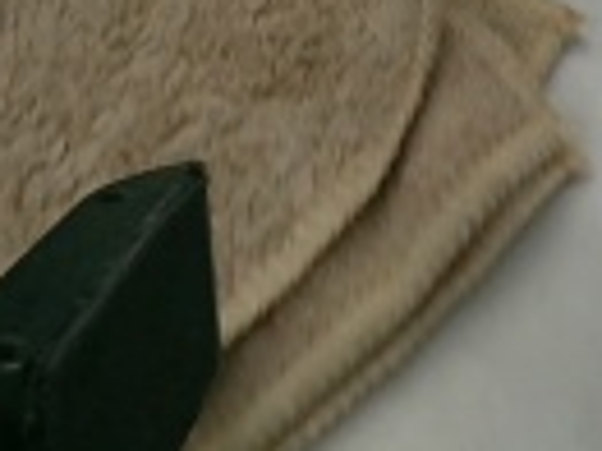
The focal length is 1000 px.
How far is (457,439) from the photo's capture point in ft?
0.460

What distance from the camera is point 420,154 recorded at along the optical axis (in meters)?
0.155

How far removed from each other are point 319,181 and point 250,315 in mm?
23

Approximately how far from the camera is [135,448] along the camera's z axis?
8.3 cm

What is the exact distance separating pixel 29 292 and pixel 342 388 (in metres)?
0.077

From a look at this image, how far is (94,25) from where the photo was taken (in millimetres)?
192

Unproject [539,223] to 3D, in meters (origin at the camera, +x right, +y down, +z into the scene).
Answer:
(0.037, 0.000, 0.152)

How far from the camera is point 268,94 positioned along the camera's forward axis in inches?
6.73

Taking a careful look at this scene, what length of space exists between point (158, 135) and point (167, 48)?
0.73 inches

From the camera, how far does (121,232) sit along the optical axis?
0.087m

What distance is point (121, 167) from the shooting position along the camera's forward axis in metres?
0.174

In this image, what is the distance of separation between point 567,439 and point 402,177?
0.153 feet

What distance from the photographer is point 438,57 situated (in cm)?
16.3

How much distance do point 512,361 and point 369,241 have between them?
28 mm

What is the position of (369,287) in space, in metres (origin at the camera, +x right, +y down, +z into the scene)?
(0.011, 0.009, 0.148)

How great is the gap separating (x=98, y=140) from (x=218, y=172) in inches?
0.98

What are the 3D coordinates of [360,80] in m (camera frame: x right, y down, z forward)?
(0.010, -0.024, 0.164)

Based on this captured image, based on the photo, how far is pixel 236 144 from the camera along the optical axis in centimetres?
16.7
